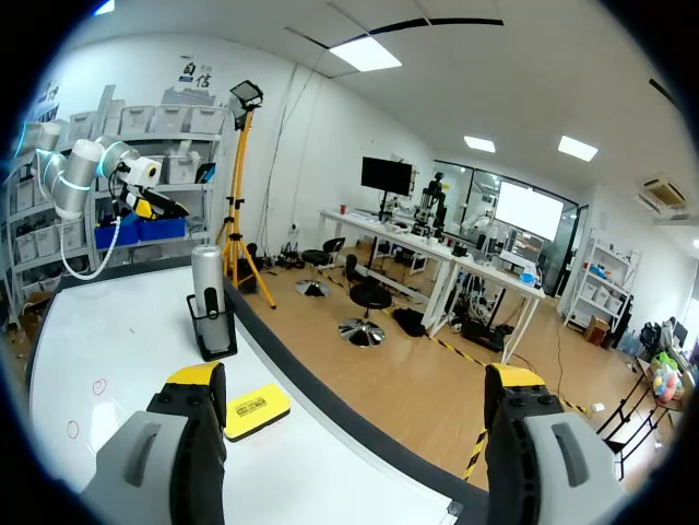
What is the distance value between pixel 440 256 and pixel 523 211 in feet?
2.875

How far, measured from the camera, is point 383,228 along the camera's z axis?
2154mm

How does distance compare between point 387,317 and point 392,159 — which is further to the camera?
point 392,159

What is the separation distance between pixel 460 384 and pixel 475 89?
3.062 meters

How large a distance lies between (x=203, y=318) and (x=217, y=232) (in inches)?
91.31

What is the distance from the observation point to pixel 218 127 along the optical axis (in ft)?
4.514

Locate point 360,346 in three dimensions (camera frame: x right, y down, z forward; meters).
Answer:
(0.043, 0.588, 1.661)

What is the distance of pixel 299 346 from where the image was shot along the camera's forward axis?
1.534 meters

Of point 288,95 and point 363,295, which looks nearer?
point 363,295

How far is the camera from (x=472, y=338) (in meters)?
1.935

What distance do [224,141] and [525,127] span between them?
3839 mm

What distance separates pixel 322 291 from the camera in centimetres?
232.8

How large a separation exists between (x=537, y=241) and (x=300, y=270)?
2.552 m

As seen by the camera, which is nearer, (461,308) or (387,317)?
(387,317)

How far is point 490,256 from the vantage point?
5.830 feet

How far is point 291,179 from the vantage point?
2707mm

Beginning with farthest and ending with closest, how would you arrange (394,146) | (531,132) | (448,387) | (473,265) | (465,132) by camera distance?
(394,146) → (465,132) → (531,132) → (473,265) → (448,387)

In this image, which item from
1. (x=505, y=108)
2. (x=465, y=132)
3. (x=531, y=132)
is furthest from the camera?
(x=465, y=132)

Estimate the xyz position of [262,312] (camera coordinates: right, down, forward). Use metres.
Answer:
(-0.779, 0.374, 1.805)

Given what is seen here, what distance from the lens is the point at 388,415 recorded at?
109.9cm

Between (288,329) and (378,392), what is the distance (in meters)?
0.823

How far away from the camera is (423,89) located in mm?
2314

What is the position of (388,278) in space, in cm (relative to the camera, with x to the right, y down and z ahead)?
(39.9, 12.9, 277.1)
